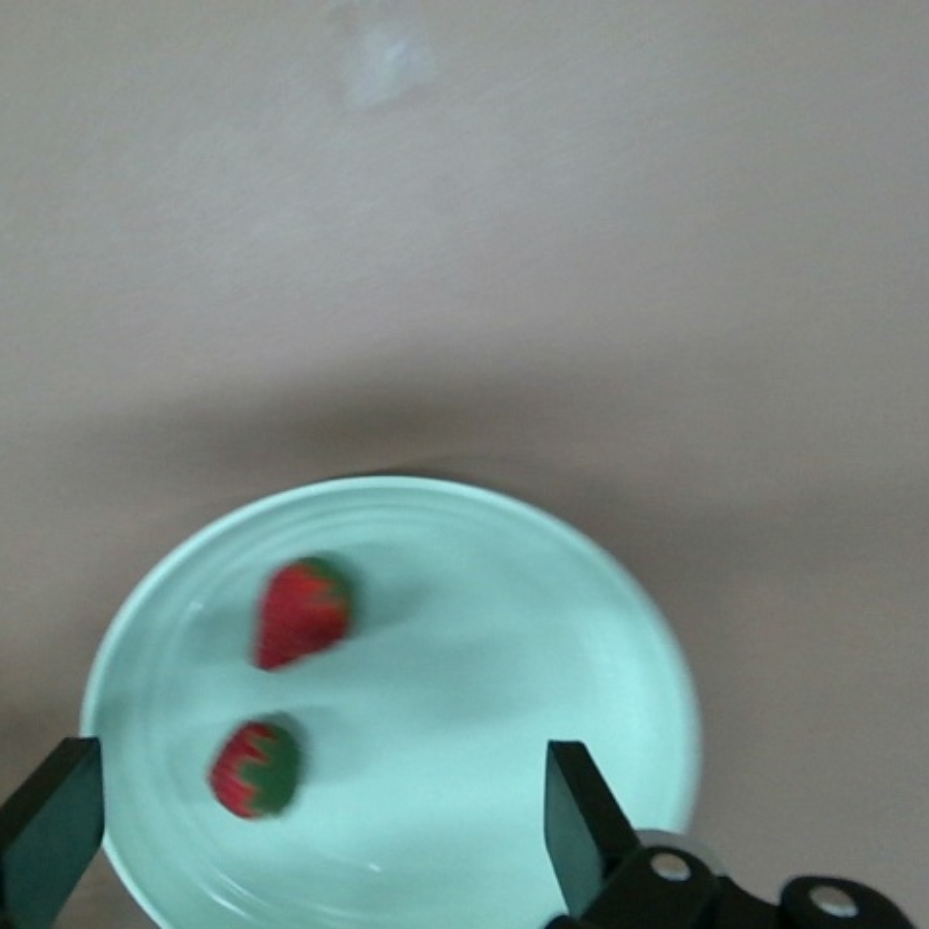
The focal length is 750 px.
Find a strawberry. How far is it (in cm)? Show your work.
Location: (302, 610)
Edges: (302, 560), (302, 657)
Size in pixels = 657 - 560 = 97 px
True size: about 3.2 cm
Depth = focal length * true size / size in pixels = 750 * 3.2 / 97 = 24.7 cm
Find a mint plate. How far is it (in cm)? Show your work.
Location: (600, 620)
Edges: (84, 702), (695, 702)
Size in pixels = 695 - 84 = 611 px
True size: about 19.4 cm
Depth = focal length * true size / size in pixels = 750 * 19.4 / 611 = 23.8 cm
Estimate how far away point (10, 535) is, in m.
0.248
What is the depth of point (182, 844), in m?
0.263
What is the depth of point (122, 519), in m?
0.248
